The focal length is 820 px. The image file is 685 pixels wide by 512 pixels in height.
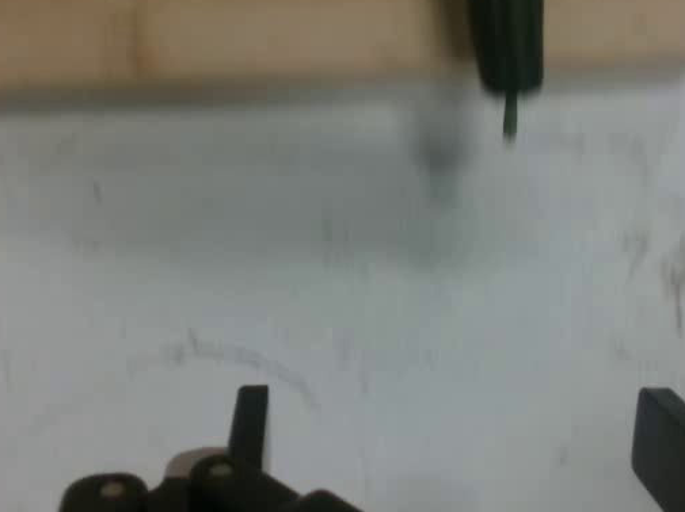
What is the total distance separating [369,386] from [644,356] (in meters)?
0.092

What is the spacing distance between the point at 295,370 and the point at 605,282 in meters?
0.107

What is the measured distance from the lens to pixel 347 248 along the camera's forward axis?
0.903 ft

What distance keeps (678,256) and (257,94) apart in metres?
0.150

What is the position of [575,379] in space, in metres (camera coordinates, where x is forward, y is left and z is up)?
(0.277, -0.077, -0.041)

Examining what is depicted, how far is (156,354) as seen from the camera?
0.899ft

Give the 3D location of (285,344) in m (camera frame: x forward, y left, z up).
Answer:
(0.275, 0.019, -0.030)

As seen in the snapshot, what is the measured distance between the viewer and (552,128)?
276 millimetres

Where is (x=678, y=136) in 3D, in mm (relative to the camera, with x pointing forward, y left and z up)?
(278, -111, 40)

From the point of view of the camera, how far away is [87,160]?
0.273 metres

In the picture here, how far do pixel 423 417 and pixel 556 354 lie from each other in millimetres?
49

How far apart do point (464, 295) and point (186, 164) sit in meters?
0.103

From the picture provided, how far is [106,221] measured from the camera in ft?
0.897

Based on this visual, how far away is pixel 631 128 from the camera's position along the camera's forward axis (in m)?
0.277

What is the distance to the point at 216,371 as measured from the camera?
0.274 metres

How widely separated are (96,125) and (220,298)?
71mm

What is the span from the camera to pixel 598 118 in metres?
0.277

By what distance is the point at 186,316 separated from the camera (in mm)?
274
